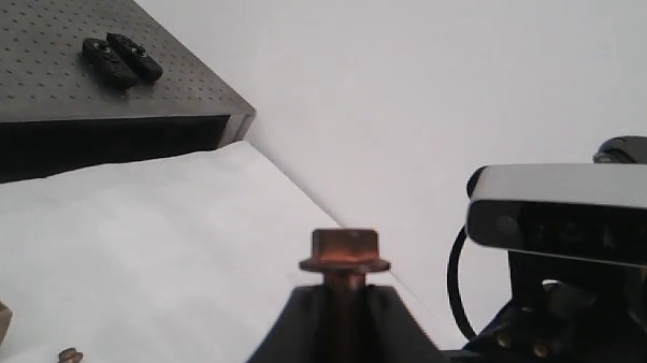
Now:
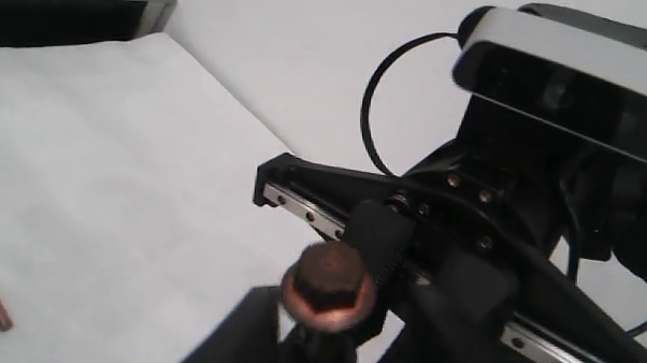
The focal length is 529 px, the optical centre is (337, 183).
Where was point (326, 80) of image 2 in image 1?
[395, 176]
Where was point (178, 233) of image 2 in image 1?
[257, 334]
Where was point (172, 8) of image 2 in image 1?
[252, 118]
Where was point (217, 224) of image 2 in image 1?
hidden
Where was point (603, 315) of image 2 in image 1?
moved
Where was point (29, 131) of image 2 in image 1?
[126, 239]
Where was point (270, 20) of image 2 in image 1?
[340, 125]
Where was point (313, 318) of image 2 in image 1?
moved
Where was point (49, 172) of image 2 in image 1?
[142, 277]
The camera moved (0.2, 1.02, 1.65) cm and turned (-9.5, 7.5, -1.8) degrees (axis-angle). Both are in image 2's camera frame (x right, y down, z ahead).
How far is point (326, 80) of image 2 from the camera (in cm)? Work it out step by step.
In image 1: (395, 176)
Lens distortion: small
Corrected for the turn = (395, 176) rotated by (9.5, -7.5, 1.8) degrees = (327, 88)
Disparity in y = 88 - 80 = 8 px, too small to triangulate
Depth by eye ≈ 78.1 cm
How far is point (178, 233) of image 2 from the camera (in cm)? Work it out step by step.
In image 1: (257, 334)
Lens distortion: small
Corrected for the turn = (257, 334) rotated by (9.5, -7.5, 1.8) degrees = (185, 242)
Disparity in y = 242 - 233 = 9 px, too small to triangulate
Depth by eye ≈ 56.9 cm
